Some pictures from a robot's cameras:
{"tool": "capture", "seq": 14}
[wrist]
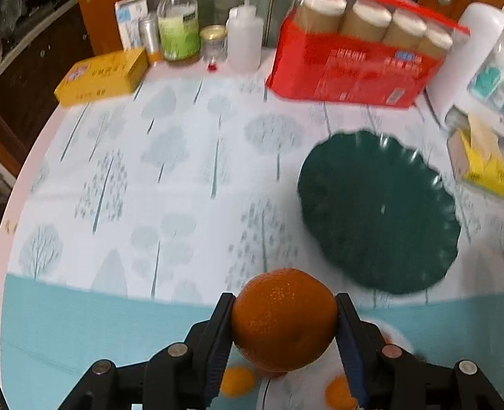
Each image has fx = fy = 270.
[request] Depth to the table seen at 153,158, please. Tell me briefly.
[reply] Depth: 359 millimeters.
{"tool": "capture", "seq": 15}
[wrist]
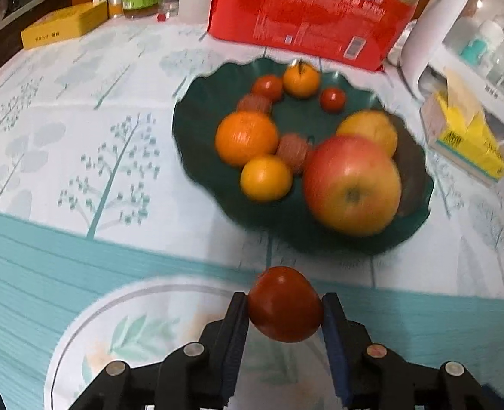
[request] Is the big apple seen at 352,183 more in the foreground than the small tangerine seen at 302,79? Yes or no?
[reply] Yes
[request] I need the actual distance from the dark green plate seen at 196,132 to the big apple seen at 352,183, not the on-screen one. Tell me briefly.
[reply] Around 123 millimeters.
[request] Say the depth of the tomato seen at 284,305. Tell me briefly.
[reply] I'd say 103 millimeters.
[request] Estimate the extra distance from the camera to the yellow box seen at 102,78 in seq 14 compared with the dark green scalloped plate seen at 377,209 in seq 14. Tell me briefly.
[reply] Just about 70 millimeters.
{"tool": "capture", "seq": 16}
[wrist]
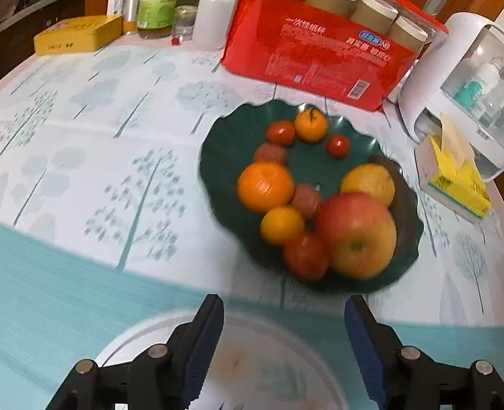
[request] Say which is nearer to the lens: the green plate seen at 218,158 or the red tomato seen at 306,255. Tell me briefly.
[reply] The red tomato is in front.
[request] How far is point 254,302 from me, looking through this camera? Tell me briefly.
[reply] 190 millimeters.
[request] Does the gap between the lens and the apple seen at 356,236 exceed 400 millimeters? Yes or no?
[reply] No
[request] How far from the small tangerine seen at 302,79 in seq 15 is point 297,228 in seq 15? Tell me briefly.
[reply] ~168 millimeters
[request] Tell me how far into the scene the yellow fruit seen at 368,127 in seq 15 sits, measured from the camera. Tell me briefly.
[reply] Somewhere near 190 millimeters.
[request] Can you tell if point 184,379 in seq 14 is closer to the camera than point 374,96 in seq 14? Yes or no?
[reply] Yes
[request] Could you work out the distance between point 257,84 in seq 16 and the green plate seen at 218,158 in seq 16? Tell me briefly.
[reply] approx 201 millimeters
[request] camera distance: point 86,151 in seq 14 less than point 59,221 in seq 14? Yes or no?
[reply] No
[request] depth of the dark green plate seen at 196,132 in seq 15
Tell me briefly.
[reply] Somewhere near 200 millimeters.
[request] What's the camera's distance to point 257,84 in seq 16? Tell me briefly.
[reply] Approximately 379 millimeters.
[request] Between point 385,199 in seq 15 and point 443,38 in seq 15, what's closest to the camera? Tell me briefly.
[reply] The nearer one is point 385,199 in seq 15.
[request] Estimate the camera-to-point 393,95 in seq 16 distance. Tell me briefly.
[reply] Close to 483 millimeters.
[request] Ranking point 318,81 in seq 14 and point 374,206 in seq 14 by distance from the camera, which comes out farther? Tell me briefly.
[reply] Point 318,81 in seq 14, by depth.
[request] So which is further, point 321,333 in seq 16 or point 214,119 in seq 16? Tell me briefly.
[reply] Farther: point 214,119 in seq 16
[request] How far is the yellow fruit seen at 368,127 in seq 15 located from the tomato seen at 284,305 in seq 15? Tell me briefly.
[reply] roughly 156 millimeters
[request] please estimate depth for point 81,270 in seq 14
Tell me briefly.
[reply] 281 millimeters, roughly.
